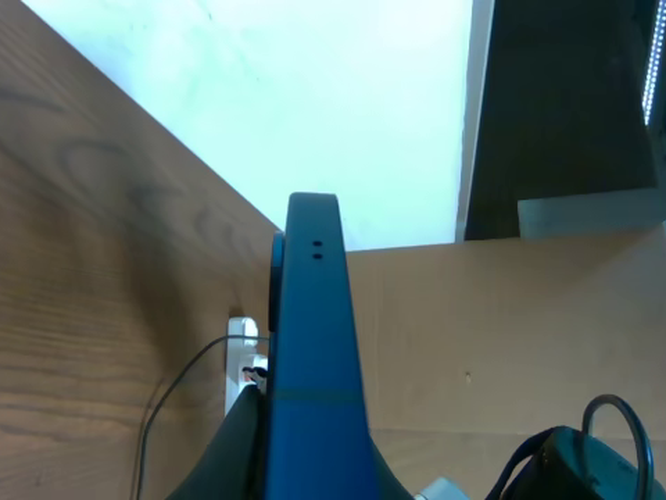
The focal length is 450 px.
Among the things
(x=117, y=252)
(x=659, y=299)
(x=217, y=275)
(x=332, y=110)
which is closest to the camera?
(x=117, y=252)

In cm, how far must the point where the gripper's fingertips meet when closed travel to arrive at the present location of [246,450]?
2.9

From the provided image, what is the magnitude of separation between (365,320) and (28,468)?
80.5 cm

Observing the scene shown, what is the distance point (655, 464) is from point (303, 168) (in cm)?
84.0

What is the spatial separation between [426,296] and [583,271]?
32.2 centimetres

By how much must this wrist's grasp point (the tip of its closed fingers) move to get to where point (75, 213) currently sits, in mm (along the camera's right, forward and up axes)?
(-225, 296, 67)

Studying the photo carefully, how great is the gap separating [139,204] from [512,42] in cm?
48.1

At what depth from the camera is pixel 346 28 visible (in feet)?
1.32

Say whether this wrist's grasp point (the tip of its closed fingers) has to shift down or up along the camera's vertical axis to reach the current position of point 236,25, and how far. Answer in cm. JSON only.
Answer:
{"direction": "up", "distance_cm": 23.1}

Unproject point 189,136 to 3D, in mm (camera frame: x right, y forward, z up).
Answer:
(-186, 569, 146)

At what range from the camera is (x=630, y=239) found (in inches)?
38.17

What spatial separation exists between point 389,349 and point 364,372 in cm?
7.9

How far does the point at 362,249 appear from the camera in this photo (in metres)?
1.11

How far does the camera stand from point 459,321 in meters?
1.01

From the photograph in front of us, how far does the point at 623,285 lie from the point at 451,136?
1.955 feet

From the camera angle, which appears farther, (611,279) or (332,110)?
(611,279)

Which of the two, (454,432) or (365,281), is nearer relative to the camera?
(454,432)

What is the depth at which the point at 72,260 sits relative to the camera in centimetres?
38.3

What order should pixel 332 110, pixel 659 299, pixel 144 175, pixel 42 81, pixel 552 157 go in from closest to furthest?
pixel 42 81, pixel 144 175, pixel 332 110, pixel 552 157, pixel 659 299

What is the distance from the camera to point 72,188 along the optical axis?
0.39 metres

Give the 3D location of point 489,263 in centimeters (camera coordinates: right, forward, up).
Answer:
(34.3, 102.6, -2.9)

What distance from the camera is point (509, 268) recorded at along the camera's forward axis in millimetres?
1012

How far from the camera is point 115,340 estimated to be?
0.43 meters

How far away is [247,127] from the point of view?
553 mm

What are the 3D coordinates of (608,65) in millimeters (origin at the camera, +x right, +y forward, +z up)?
(380, 649, 255)

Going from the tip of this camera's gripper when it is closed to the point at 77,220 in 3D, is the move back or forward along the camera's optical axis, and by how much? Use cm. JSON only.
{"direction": "forward", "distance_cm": 29.7}
